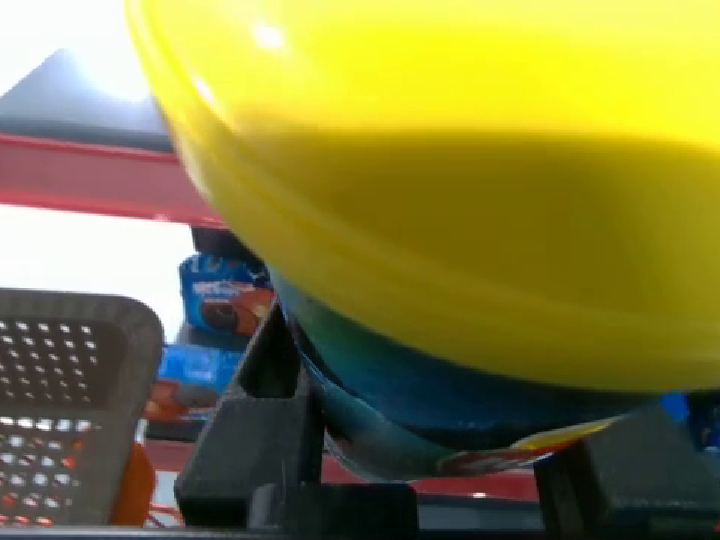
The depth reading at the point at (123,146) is 26.9 cm.
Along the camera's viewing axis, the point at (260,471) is 6.9 cm out.
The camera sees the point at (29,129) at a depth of 26.8 cm.
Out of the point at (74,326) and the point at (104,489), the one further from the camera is the point at (74,326).
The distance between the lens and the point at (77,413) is 29.3 cm.
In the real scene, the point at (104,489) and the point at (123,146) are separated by 17.1 cm, point to point.
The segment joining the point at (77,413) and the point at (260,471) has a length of 27.6 cm.
